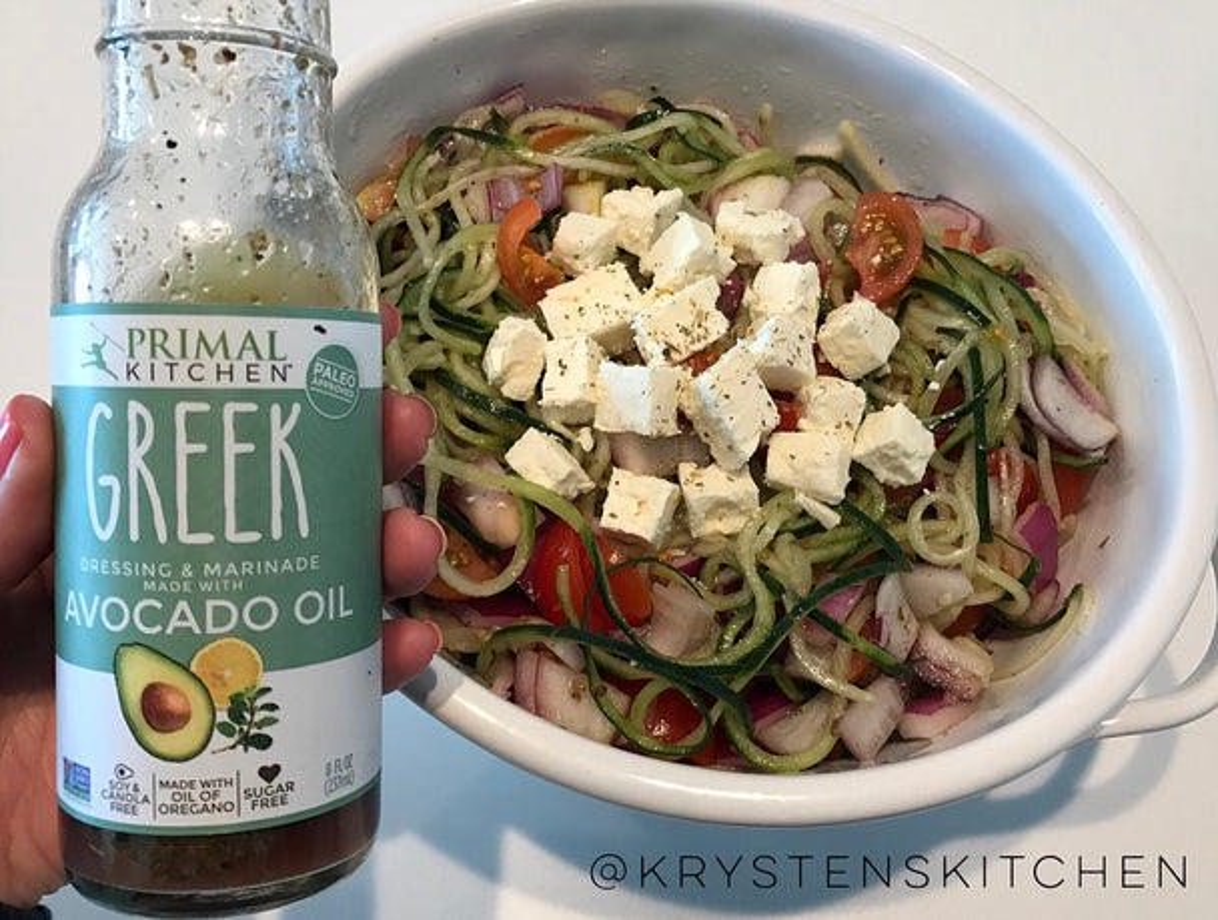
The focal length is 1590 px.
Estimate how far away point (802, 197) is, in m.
0.424
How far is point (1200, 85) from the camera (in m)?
0.449
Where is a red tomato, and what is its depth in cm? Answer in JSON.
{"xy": [581, 580], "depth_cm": 37.8}
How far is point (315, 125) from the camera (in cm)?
30.5
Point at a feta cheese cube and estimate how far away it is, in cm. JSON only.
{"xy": [730, 407], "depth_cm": 36.6}
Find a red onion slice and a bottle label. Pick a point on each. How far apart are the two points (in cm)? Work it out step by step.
Red onion slice: pixel (1068, 407), depth ≈ 40.5 cm
Bottle label: pixel (217, 564), depth ≈ 28.1 cm
Offset across the image ≈ 18.9 cm
Depth offset = 40.5 − 28.1 = 12.4 cm
Straight-line distance = √(offset across the image² + depth offset²) = √(18.9² + 12.4²) = 22.6 cm
